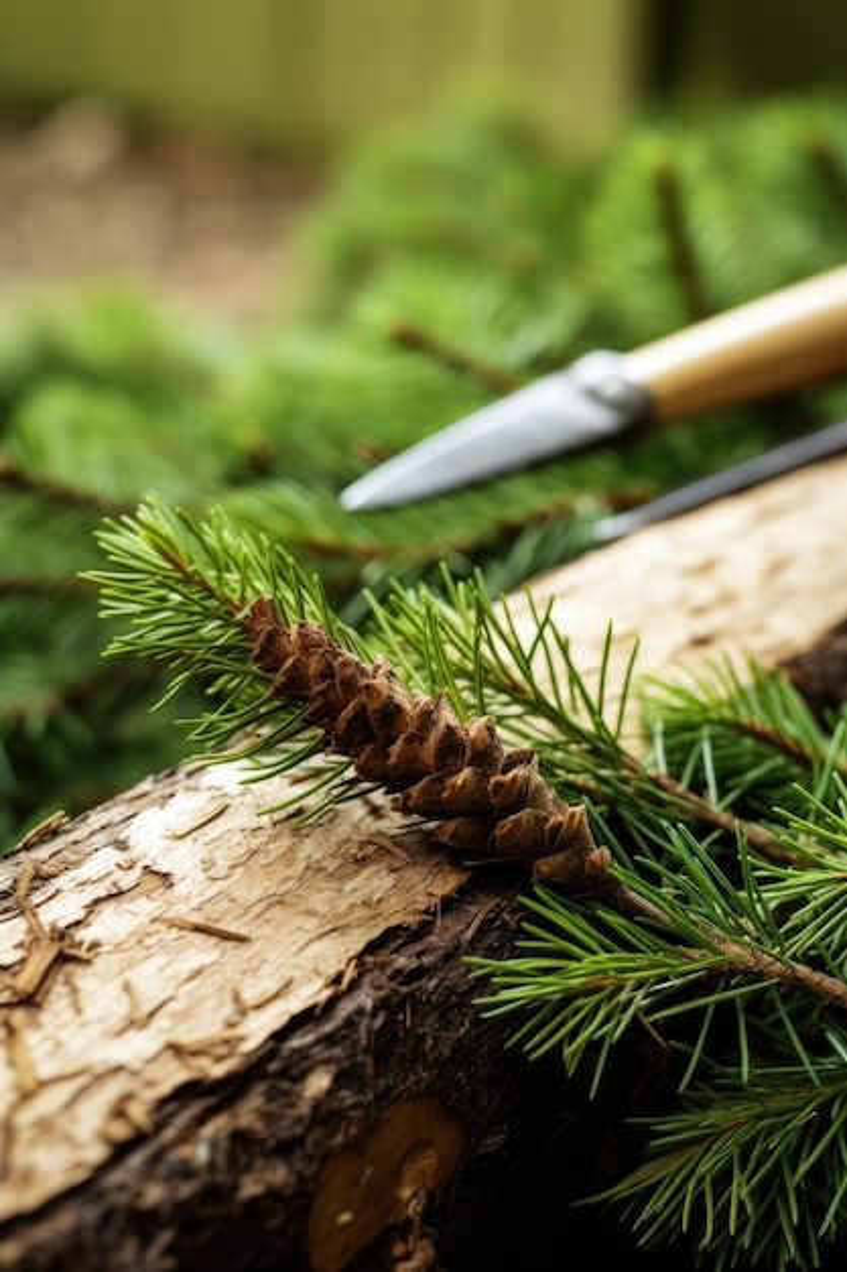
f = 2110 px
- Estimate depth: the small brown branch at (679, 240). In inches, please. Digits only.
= 26.5
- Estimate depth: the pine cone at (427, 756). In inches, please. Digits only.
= 17.1
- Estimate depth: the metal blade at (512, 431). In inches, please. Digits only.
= 23.1
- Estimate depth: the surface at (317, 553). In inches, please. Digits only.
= 23.0
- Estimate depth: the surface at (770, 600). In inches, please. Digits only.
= 21.6
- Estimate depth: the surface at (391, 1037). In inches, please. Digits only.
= 16.7
